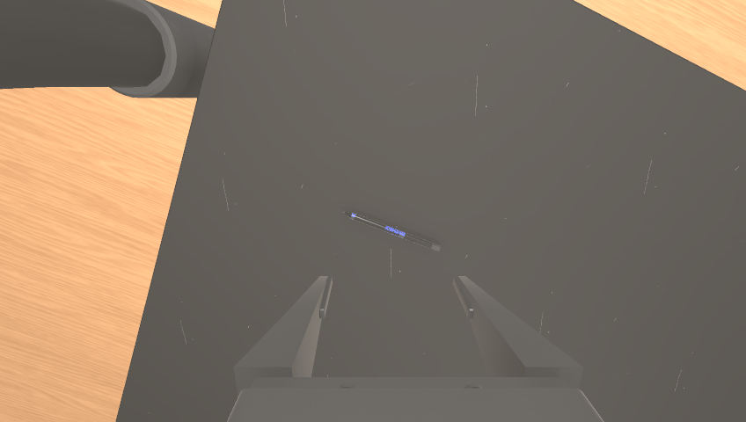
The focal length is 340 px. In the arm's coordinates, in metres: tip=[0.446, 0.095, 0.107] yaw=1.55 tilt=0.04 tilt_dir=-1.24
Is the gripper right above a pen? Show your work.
Pen: at (393, 231)
Spot straight below the gripper: (388, 182)
Error right in the image ≈ 0.006 m
Error up in the image ≈ -0.054 m
Image right, in the arm's axes = (cos(yaw), sin(yaw)) = (cos(1.55), sin(1.55)) = (0.021, 1.000)
Image up, in the arm's axes = (-sin(yaw), cos(yaw)) = (-1.000, 0.021)
Move = error right × image right + error up × image up = 0.006 × (0.021, 1.000) + (-0.054) × (-1.000, 0.021) = (0.054, 0.005) m
New position = tip + move = (0.446, 0.095) + (0.054, 0.005) = (0.500, 0.100) m
Distance to move = √(0.054² + 0.005²) = 0.054 m
Lined up (within 0.02 m)? 0.054 ≥ 0.02, so no
